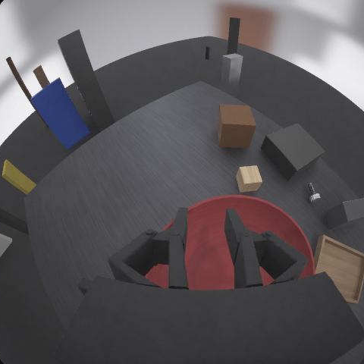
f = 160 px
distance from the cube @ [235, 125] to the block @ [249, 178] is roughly 0.08 meters
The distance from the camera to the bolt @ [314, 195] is 0.19 meters.
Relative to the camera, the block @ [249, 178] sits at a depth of 0.21 meters.
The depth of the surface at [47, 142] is 1.80 meters.
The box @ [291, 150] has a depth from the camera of 0.22 meters.
